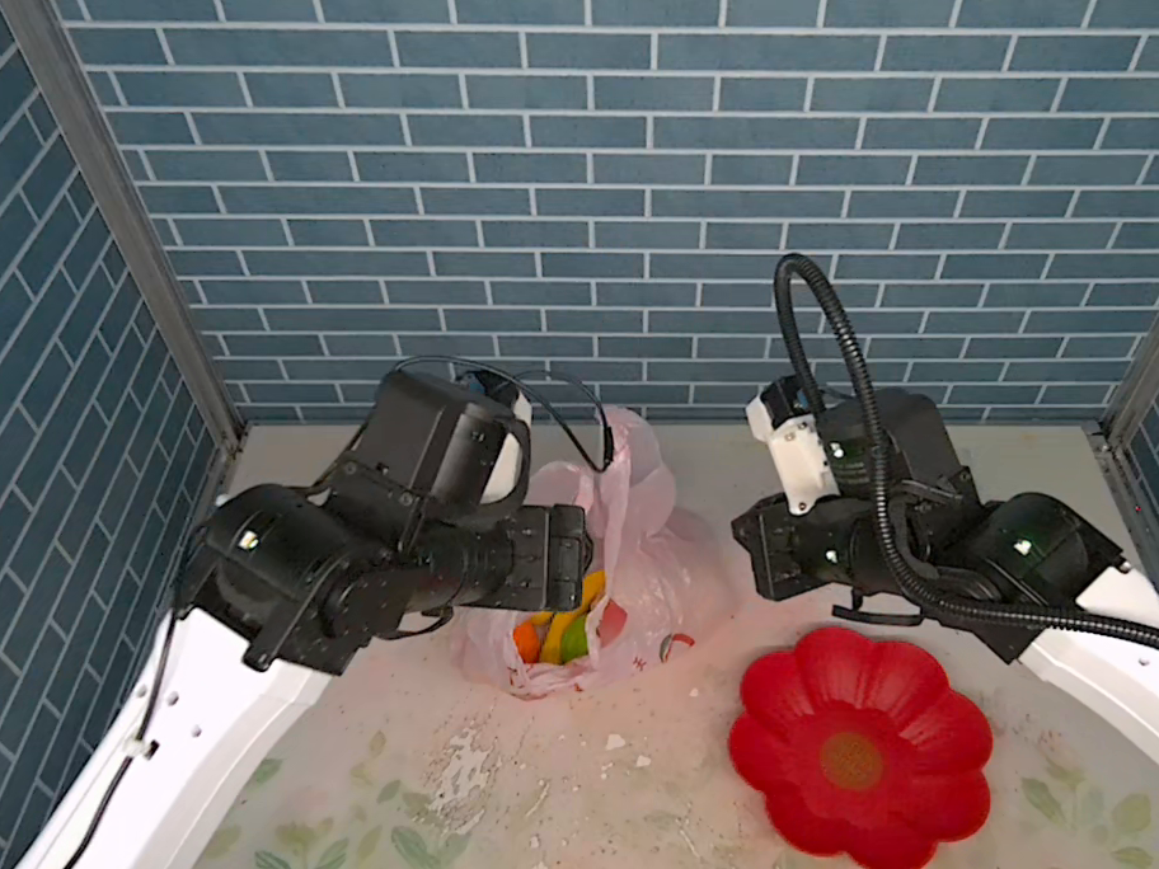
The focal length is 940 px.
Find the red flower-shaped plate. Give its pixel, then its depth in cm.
(862, 750), 94.7 cm
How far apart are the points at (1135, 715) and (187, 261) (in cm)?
106.6
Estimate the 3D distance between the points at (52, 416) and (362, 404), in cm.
40.9
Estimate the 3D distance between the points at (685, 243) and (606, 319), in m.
0.144
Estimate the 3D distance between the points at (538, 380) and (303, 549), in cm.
82.6
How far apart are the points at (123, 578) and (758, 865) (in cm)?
74.3
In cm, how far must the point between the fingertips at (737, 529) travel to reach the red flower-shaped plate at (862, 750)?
34.5
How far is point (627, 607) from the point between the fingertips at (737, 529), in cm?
19.5
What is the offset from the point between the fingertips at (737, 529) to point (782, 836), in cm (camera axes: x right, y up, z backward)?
5.1, -27.9, -10.6
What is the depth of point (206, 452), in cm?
124.2
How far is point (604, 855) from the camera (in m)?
0.876
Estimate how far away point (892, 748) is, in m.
0.954
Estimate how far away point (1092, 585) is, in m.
0.482
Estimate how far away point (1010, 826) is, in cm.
90.1
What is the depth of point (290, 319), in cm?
114.0
